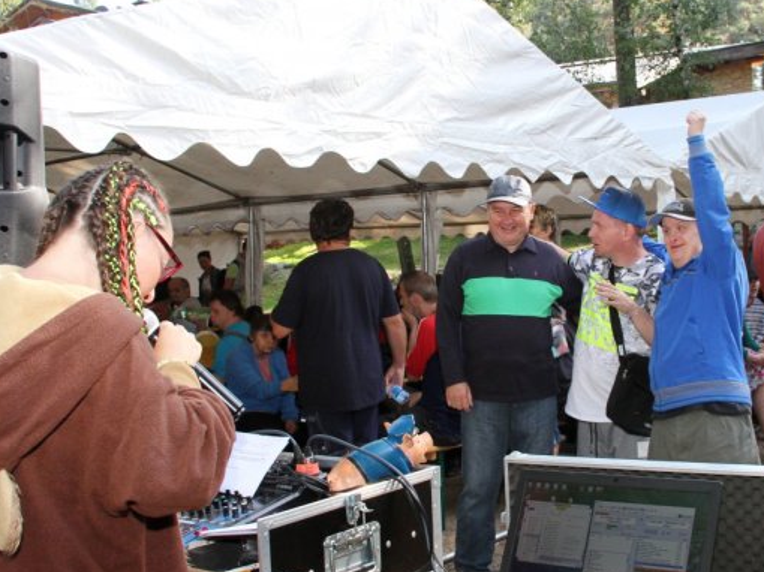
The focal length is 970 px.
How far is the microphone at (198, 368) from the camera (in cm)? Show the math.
Opposite edges: (143, 316), (240, 416)
Actual span parallel to the image plane ≈ 27.6 cm
Span in the image = √((240 - 143)² + (416 - 316)²) = 139 px
Depth = focal length · actual span / span in the image = 970 · 27.6 / 139 = 192.6 cm
